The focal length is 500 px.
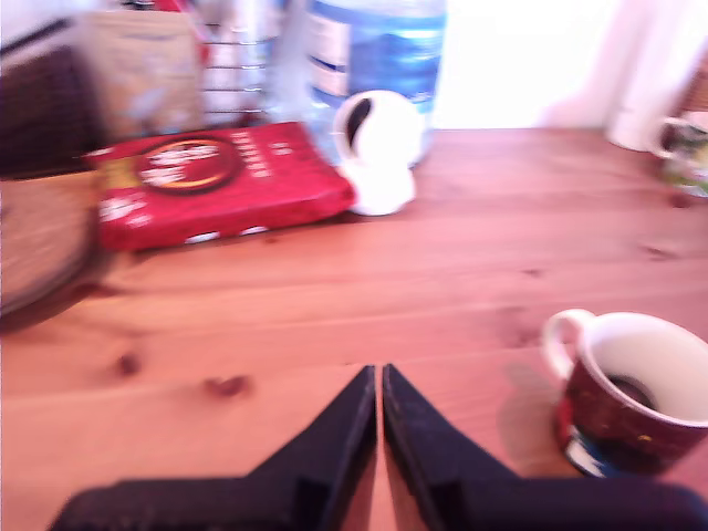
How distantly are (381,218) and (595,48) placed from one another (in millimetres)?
442

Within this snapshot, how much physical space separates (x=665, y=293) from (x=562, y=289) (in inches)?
3.89

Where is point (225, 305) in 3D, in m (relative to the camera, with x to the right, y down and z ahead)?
(-0.108, 0.029, 0.408)

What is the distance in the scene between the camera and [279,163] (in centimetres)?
51.1

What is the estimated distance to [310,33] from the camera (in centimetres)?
52.9

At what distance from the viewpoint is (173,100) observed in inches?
22.04

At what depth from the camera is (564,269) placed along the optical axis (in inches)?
19.12

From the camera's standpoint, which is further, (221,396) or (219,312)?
(219,312)

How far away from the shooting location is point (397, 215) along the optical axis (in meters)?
0.54

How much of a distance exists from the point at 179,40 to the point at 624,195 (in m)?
0.54

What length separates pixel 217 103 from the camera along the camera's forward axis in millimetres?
602

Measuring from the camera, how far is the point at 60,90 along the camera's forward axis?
530 mm

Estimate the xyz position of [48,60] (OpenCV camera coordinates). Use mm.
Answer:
(-316, -215, 512)

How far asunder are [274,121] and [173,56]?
15.2 centimetres

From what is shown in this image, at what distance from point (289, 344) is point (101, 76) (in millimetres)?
374

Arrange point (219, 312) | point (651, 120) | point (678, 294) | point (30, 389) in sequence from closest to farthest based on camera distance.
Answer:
1. point (30, 389)
2. point (219, 312)
3. point (678, 294)
4. point (651, 120)

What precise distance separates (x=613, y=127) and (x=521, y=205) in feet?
0.97

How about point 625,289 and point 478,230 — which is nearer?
point 625,289

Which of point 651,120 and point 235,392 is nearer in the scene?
point 235,392

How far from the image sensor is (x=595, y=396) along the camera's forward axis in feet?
0.92

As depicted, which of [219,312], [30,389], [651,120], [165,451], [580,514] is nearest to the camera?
[580,514]

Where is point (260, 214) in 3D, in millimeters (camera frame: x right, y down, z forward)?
(-90, -52, 464)

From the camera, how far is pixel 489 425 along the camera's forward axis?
1.101 feet
